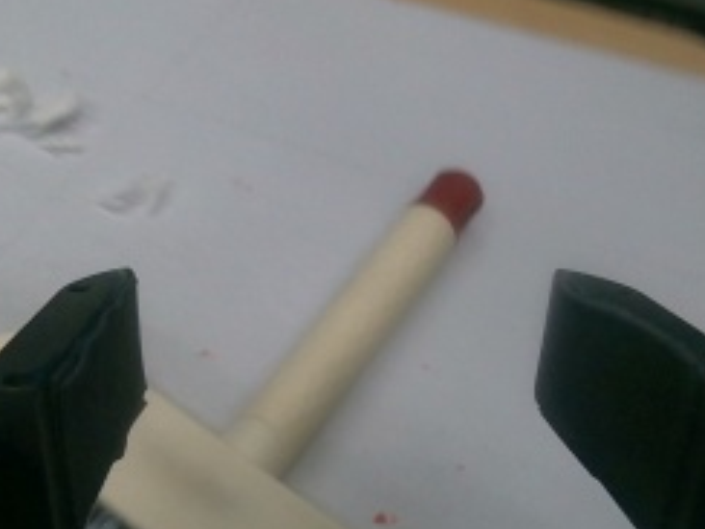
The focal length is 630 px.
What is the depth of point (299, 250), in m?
0.239
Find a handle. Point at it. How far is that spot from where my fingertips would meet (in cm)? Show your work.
Where the fingertips would meet: at (340, 328), depth ≈ 11.2 cm
Handle: at (359, 325), depth ≈ 21.1 cm
Ahead = object depth − fingertip depth = 21.1 − 11.2 = 9.9 cm
Right of the fingertips ≈ 1.4 cm
Down from the fingertips ≈ 0.5 cm
Straight-line distance = √(ahead² + right² + down²) = √(9.9² + 1.4² + 0.5²) = 10.0 cm
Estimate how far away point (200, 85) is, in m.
0.295
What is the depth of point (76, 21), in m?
0.318
